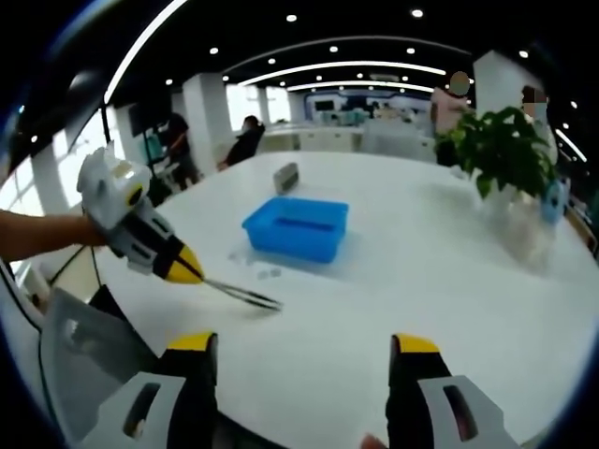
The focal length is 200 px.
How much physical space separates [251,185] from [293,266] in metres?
0.469

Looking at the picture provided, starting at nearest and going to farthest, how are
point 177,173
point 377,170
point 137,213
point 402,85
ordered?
point 137,213, point 377,170, point 177,173, point 402,85

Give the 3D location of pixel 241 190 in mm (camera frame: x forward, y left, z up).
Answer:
(659, 211, 168)

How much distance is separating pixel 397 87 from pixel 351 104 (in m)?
1.484

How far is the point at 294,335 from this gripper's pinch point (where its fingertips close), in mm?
112

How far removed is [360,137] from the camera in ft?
8.818

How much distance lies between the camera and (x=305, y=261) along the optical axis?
13.06 inches

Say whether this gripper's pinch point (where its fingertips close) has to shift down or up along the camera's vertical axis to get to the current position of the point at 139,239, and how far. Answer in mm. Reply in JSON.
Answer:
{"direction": "up", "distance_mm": 60}

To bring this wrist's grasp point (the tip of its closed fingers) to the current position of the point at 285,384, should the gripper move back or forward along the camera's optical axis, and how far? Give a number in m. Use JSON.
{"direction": "forward", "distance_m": 0.043}

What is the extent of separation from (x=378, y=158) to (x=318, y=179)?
462mm

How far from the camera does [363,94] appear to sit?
163.21 inches

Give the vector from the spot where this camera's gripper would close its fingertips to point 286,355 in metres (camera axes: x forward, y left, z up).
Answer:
(0.073, 0.021, -0.073)

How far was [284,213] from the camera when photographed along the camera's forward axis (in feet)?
1.419

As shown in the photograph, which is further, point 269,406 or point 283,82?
point 283,82

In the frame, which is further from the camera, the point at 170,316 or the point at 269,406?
the point at 170,316

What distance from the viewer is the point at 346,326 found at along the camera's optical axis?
0.732 feet

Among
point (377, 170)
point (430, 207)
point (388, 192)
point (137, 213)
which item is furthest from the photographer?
point (377, 170)

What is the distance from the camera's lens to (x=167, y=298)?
276mm

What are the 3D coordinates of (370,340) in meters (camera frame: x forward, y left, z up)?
(0.202, -0.081, -0.121)

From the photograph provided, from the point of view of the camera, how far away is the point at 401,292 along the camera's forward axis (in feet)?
0.832

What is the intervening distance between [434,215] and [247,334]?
48.3 centimetres

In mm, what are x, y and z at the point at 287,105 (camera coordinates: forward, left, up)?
(5093, 415, 4084)

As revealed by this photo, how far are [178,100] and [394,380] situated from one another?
499.8 centimetres

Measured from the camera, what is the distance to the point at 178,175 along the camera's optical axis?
2.043m

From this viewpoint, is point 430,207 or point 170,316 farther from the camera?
point 430,207

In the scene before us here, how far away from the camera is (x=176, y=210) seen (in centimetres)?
60.4

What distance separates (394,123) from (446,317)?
165.3cm
